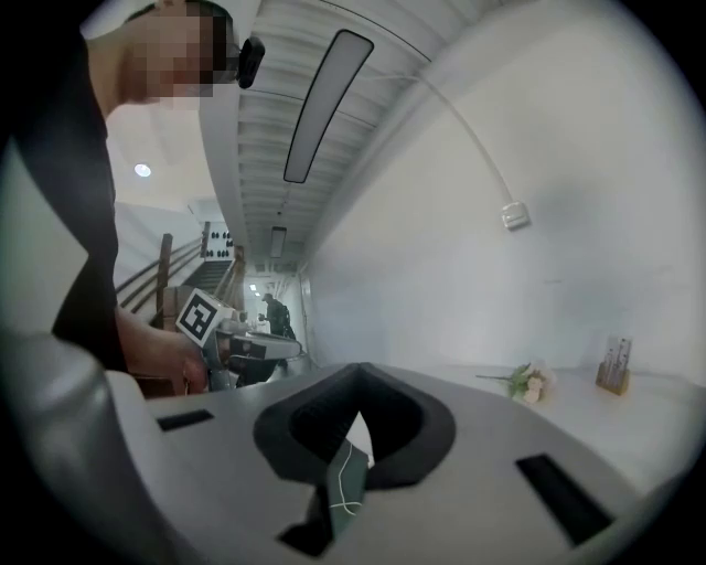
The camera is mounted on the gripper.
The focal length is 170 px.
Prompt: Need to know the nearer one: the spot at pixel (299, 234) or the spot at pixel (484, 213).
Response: spot at pixel (484, 213)

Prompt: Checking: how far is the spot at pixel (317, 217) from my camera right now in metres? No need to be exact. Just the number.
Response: 2.7

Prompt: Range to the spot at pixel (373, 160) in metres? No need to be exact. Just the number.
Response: 1.3

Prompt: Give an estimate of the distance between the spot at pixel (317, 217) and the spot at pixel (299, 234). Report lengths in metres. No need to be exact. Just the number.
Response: 0.7

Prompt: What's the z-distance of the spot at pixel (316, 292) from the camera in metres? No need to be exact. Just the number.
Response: 2.9

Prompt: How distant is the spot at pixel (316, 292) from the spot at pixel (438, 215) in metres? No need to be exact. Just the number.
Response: 2.4

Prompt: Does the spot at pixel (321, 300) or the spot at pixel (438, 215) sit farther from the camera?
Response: spot at pixel (321, 300)

